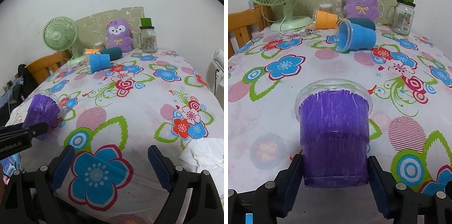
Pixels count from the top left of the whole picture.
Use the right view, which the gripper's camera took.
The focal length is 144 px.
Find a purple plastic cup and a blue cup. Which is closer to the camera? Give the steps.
Purple plastic cup: at (334, 142), depth ≈ 9.8 cm
Blue cup: at (356, 36), depth ≈ 26.3 cm
Depths: 9.8 < 26.3
Closer to the camera: purple plastic cup
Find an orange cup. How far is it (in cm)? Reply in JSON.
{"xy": [325, 19], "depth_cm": 37.5}
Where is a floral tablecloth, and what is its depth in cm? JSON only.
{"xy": [414, 102], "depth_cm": 20.8}
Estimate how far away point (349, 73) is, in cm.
24.9
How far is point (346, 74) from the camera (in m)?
0.246
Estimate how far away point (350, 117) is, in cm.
10.6
